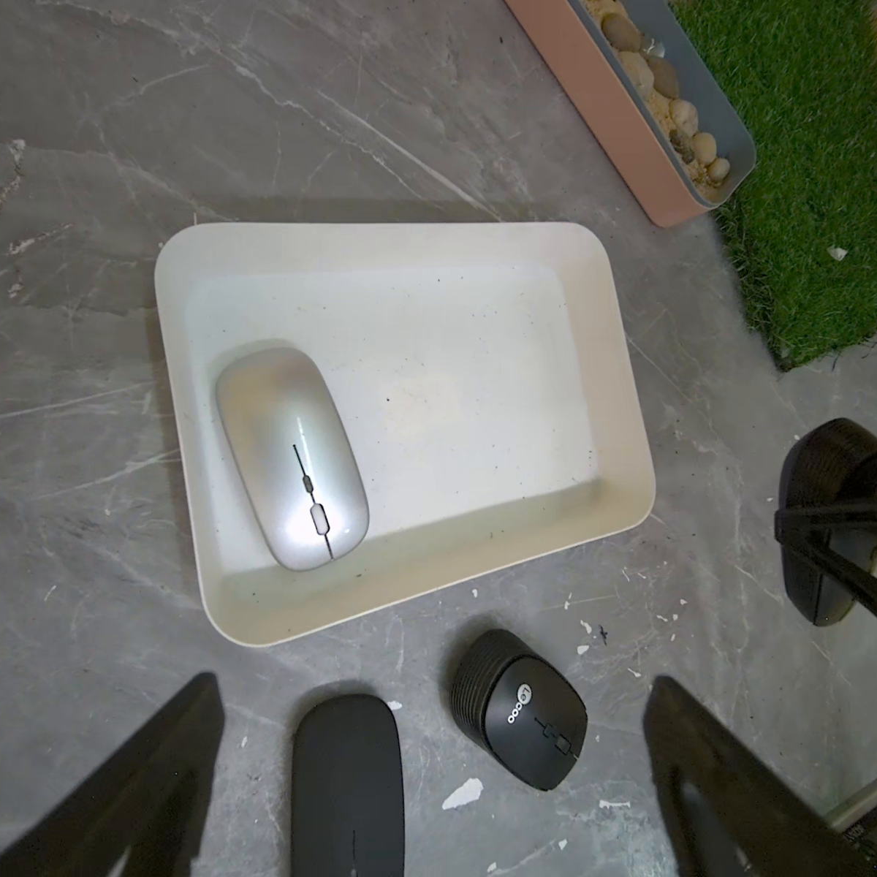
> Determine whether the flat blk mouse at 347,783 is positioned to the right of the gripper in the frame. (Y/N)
N
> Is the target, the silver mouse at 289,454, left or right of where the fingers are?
left
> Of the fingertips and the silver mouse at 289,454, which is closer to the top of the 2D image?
the silver mouse at 289,454
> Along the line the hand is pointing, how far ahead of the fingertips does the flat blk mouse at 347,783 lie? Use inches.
approx. 3.2 in
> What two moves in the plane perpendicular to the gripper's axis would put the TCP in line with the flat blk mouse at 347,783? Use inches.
1.5 in left, 6.7 in down
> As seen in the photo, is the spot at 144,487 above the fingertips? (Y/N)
Y
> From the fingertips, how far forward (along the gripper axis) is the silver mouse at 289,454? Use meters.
approx. 0.154 m
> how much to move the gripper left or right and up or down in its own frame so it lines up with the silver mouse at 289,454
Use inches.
2.7 in left, 1.4 in down
